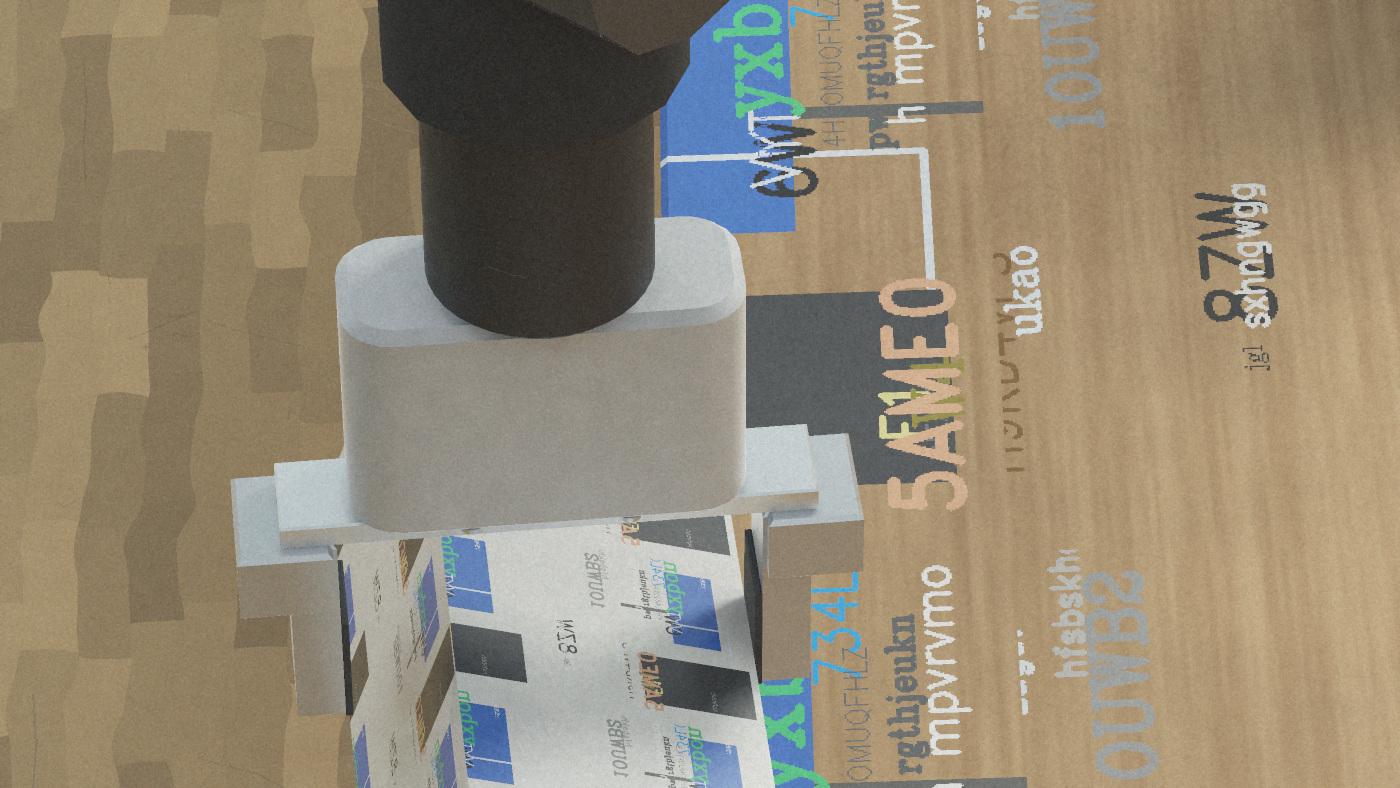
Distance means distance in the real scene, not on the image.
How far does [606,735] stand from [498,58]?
18.0 centimetres

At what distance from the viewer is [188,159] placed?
265.0 cm

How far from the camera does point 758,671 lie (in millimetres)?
1407

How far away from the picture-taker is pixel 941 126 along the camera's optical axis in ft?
5.609

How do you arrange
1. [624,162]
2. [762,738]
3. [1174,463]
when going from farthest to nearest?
[1174,463] > [762,738] > [624,162]

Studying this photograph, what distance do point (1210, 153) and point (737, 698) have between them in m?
0.355

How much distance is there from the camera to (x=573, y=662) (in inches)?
54.54

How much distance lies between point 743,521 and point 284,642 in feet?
2.848

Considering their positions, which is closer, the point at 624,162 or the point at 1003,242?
the point at 624,162

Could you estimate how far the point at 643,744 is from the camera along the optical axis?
1.373 metres

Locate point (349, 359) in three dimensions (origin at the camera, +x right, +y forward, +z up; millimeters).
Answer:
(-73, 1333, 7)

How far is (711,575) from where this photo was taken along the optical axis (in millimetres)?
1422

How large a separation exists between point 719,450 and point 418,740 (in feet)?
0.323

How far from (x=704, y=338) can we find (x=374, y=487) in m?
0.079

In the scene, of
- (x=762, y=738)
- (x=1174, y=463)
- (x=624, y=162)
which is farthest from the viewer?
(x=1174, y=463)

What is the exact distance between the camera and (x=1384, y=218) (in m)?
1.679

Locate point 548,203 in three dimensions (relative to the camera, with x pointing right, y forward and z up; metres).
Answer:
(-0.031, 1.294, 0.039)

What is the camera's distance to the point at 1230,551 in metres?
1.598

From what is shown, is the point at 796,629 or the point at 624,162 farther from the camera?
the point at 796,629

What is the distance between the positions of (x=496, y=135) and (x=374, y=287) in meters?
0.073

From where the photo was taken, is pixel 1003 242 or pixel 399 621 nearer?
pixel 399 621

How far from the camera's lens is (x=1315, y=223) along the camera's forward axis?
5.507 ft

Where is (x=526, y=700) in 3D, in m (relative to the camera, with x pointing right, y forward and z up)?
(-0.037, 1.371, -0.066)
